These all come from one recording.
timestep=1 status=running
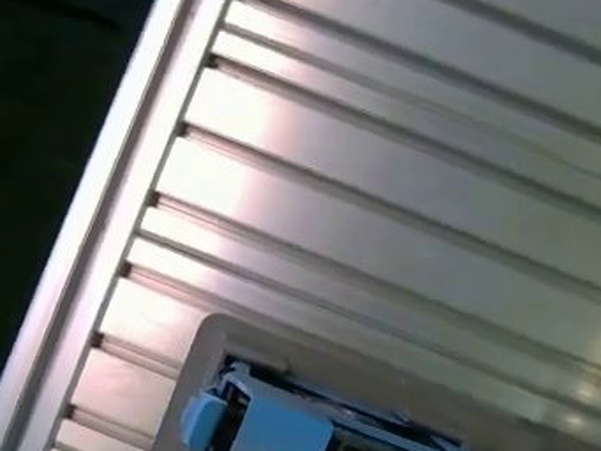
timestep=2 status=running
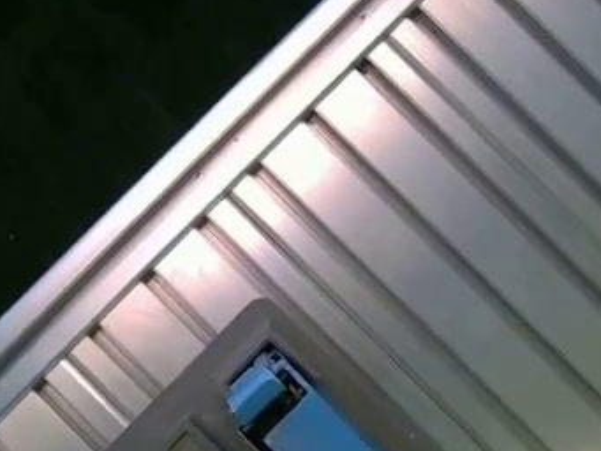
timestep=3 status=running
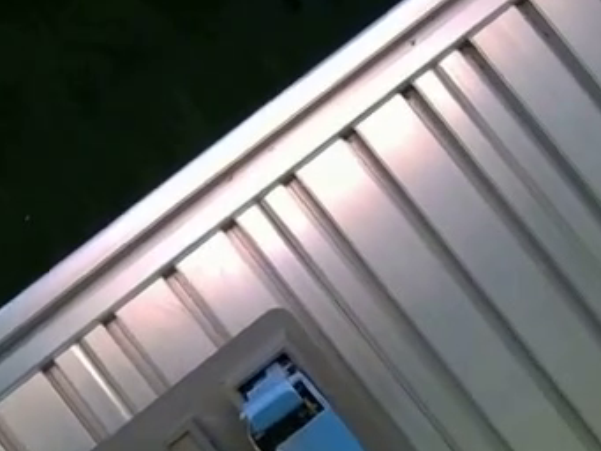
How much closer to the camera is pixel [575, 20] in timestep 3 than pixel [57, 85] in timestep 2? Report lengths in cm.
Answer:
78.6
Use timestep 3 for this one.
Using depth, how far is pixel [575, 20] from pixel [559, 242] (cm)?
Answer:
12.1
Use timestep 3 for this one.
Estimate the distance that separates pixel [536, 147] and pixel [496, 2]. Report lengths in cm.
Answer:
8.1
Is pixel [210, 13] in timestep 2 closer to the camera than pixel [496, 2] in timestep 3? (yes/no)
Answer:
no
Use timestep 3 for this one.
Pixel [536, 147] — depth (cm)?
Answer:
38.0
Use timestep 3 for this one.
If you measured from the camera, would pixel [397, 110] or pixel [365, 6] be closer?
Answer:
pixel [397, 110]
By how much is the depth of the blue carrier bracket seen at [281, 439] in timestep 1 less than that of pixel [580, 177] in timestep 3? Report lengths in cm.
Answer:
17.7
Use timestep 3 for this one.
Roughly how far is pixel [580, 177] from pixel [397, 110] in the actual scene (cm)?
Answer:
10.4
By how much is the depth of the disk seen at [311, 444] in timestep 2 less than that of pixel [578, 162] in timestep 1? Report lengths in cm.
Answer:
17.7
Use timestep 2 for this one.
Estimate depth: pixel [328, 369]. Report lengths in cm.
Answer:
35.4
